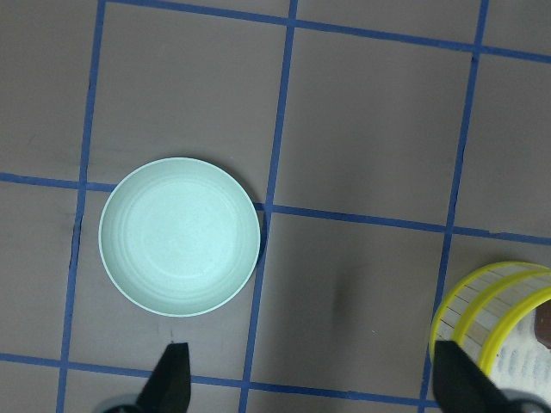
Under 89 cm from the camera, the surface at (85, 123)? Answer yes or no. Yes.
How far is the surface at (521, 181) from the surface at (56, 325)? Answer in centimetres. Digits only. 65.1
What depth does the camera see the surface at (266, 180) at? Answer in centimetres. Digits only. 52.6
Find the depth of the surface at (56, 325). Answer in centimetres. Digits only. 52.8
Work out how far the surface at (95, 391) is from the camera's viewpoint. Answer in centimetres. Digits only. 53.4
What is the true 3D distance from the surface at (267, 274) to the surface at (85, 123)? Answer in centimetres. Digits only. 30.9
